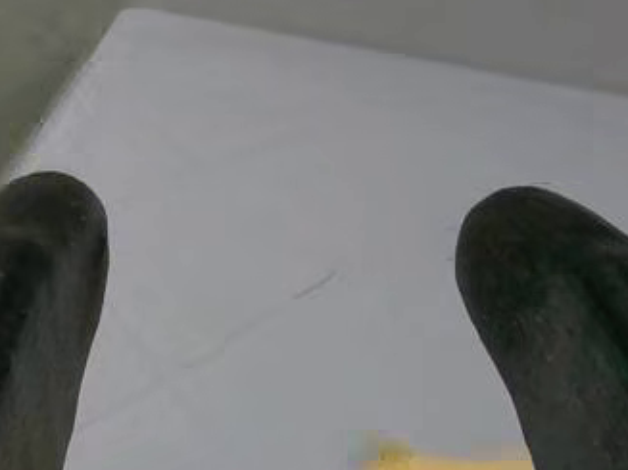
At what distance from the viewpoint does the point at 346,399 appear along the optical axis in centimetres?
29.4

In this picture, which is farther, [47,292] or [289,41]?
[289,41]

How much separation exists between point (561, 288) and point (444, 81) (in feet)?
2.421

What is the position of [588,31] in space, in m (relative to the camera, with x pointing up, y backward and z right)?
(0.216, -0.838, 0.289)

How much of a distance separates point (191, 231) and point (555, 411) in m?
0.300

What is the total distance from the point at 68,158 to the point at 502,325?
0.347 m

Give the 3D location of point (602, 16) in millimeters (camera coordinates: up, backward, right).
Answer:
(231, -834, 302)

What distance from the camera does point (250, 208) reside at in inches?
16.00

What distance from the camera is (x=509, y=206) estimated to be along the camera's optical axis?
0.100m

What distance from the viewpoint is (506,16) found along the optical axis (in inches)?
32.44

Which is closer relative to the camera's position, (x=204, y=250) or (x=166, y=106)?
(x=204, y=250)

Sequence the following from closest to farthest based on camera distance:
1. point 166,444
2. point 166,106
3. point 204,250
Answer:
point 166,444
point 204,250
point 166,106

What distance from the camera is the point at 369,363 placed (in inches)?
12.51

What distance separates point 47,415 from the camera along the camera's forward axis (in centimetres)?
7.3

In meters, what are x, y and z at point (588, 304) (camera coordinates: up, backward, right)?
(-0.006, -0.078, 0.026)

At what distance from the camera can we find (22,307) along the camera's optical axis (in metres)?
0.067

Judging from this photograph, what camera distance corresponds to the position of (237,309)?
32.5cm

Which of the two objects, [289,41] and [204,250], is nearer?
[204,250]

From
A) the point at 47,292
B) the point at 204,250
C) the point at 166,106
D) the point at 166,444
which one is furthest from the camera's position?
the point at 166,106

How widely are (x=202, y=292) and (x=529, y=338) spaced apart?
0.250 metres

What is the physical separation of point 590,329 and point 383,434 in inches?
8.49

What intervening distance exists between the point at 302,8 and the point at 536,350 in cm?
75.5

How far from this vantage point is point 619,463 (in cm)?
7.3
